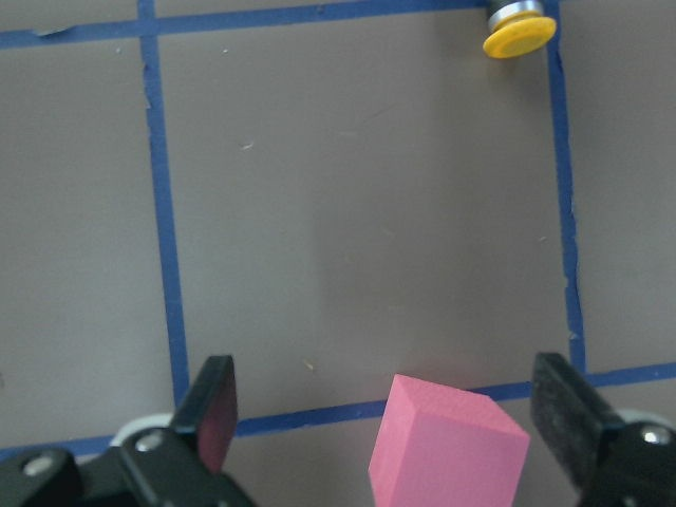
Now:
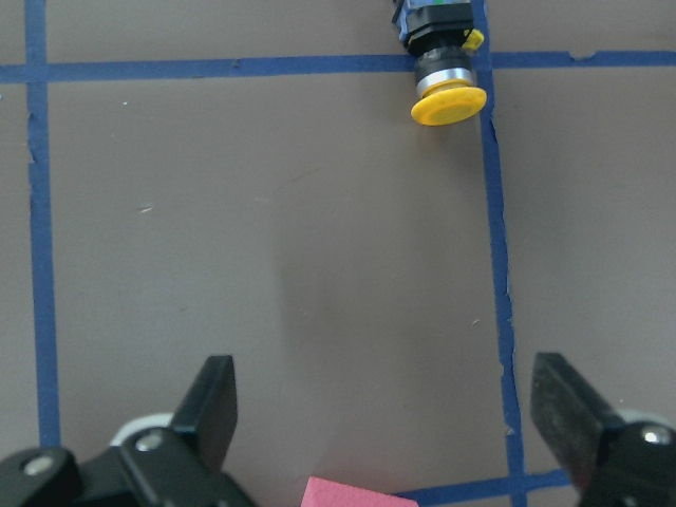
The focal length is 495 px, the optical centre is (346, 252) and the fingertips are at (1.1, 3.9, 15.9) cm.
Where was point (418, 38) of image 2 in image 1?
out of view
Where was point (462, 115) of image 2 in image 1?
[531, 46]
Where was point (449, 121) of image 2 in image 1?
[518, 53]
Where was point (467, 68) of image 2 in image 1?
[537, 1]
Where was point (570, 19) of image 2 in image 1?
out of view
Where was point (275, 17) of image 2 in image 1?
out of view
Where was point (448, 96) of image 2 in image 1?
[519, 28]
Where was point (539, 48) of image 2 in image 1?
out of view
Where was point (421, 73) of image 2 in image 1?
[494, 7]
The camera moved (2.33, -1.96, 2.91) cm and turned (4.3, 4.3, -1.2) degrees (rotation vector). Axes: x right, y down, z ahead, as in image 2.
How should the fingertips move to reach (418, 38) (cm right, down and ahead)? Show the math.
Match in image 1: out of view, so can't triangulate
Estimated depth ≈ 25.5 cm
Right of the camera = (x - centre x) · depth / focal length = (418 - 346) · 25.5 / 495 = 3.7 cm
Down from the camera = (y - centre y) · depth / focal length = (38 - 252) · 25.5 / 495 = -11.0 cm
From the fingertips = (right, down, depth) - fingertips = (3.7, -11.0, 25.5) - (1.1, 3.9, 15.9) = (2.6, -14.9, 9.6) cm
If I closed now, would that point be between the fingertips? no
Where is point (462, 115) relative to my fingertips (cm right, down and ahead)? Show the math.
Match in image 1: (531, 46)
Lens distortion: small
Without the rotation = (531, 46) rotated by (-4.3, -4.3, 1.2) degrees = (489, 96)
Disparity in x = 489 - 462 = 27 px
Pixels from centre = 489 - 346 = 143 px
Depth = (focal length · move right - pixels from centre · move ahead) / disparity = (495 · 2.33 - 143 · 2.91) / 27 = (1153.35 - 416.13) / 27 = 737.22 / 27 = 27.3 cm
Right of the camera = (x - centre x) · depth / focal length = (462 - 346) · 27.3 / 495 = 6.4 cm
Down from the camera = (y - centre y) · depth / focal length = (115 - 252) · 27.3 / 495 = -7.6 cm
From the fingertips = (right, down, depth) - fingertips = (6.4, -7.6, 27.3) - (1.1, 3.9, 15.9) = (5.3, -11.5, 11.4) cm
If I closed now, would that point be between the fingertips? no
